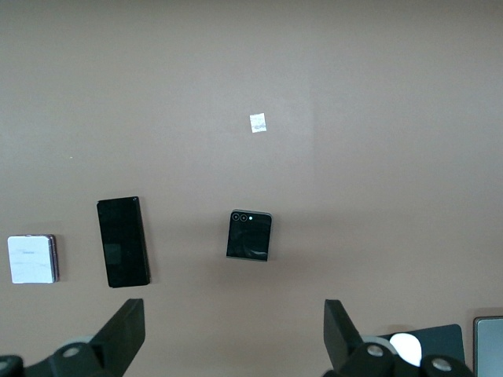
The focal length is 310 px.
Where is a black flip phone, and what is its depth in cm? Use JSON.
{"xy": [119, 215], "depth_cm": 53.0}
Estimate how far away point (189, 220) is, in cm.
53.2
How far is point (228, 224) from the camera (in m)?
0.532
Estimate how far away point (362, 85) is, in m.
0.502
